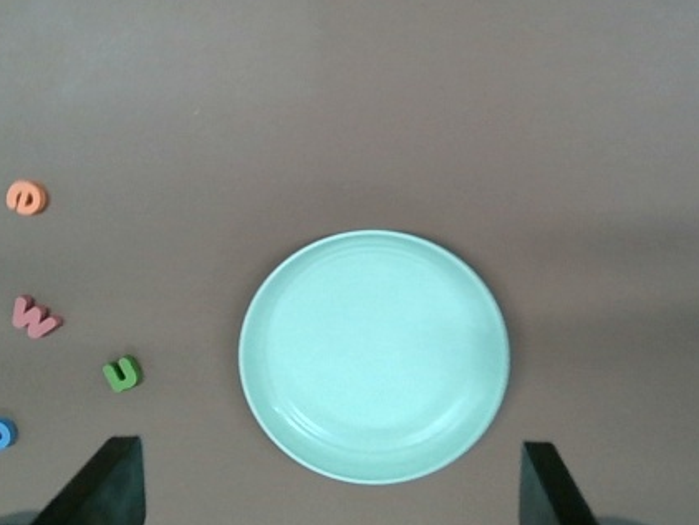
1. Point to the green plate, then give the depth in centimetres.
column 373, row 356, 50.1 centimetres
